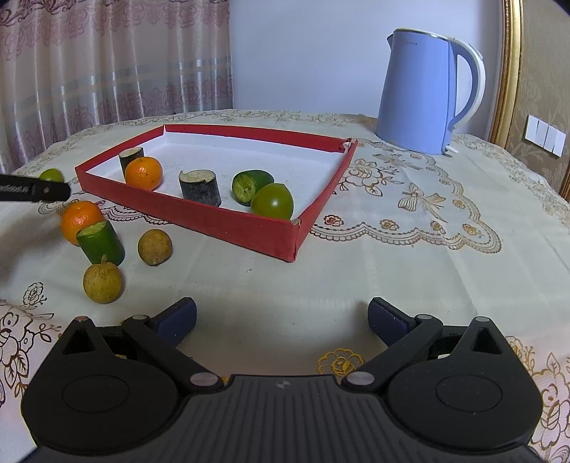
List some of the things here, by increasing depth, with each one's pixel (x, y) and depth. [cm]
- brown round fruit: [102, 282], 14.3 cm
- dark cylindrical vegetable piece: [97, 240], 16.3 cm
- brown round fruit: [154, 247], 17.6 cm
- orange fruit: [77, 216], 18.5 cm
- green round fruit: [273, 200], 20.2 cm
- dark cylindrical vegetable piece: [201, 186], 22.2 cm
- dark cylindrical vegetable piece: [245, 184], 23.7 cm
- orange fruit: [145, 173], 25.1 cm
- dark cylindrical vegetable piece: [127, 156], 28.1 cm
- red and white tray: [311, 166], 31.6 cm
- blue electric kettle: [416, 112], 38.4 cm

